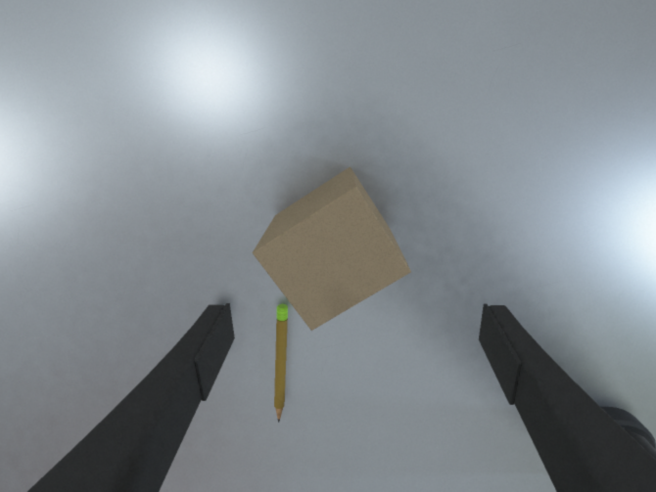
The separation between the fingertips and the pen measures 22 cm.
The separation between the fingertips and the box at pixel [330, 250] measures 8 cm.
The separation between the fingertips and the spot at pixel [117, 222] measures 26 cm.
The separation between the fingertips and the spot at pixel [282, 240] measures 9 cm.
